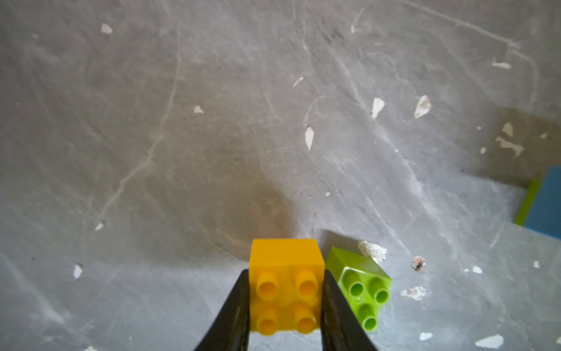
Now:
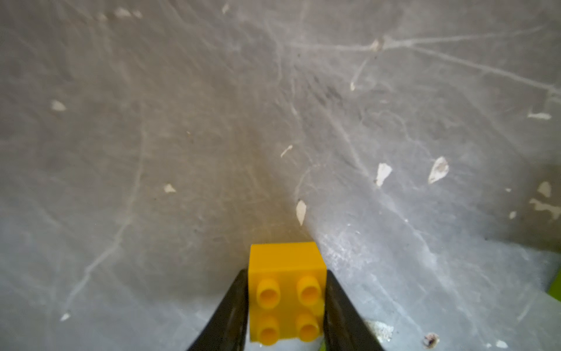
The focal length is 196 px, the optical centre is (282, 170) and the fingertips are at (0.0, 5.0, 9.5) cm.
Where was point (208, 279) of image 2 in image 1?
[228, 197]
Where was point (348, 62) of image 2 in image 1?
[349, 8]
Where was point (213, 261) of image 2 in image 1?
[233, 179]
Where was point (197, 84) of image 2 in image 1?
[225, 18]
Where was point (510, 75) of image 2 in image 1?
[477, 28]
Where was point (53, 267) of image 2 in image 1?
[91, 178]
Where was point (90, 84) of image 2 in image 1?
[135, 11]
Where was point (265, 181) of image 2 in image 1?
[280, 108]
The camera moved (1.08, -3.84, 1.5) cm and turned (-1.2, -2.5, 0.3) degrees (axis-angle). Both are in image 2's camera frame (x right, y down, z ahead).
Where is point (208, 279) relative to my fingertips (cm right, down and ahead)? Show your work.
Match in image 1: (228, 197)
Lens distortion: small
With the camera's turn undone = (228, 197) rotated by (1.2, 2.5, -0.3) degrees = (237, 193)
Disparity in y = 193 - 279 = -86 px
Pixels from centre = 193 - 170 = 23 px
Depth = (focal length · move down - pixels from centre · move ahead) / disparity = (196 · (-3.84) - 23 · 1.5) / (-86) = (-752.64 - 34.5) / (-86) = -787.14 / (-86) = 9.2 cm
Right of the camera ≈ -3.5 cm
Down from the camera ≈ 4.8 cm
From the fingertips = (right, down, depth) - fingertips = (-3.5, 4.8, 9.2) - (0.0, 5.0, 9.5) = (-3.5, -0.2, -0.3) cm
Would the fingertips close on that exact spot? maybe
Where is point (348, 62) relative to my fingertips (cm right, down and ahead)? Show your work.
Match in image 1: (349, 8)
Lens distortion: small, but non-square pixels can throw off triangulation
Depth by eye ≈ 8.4 cm
Right of the camera ≈ 2.9 cm
Down from the camera ≈ -4.4 cm
From the fingertips = (right, down, depth) - fingertips = (2.9, -4.4, 8.4) - (0.0, 5.0, 9.5) = (2.9, -9.4, -1.1) cm
Would the fingertips close on that exact spot? no
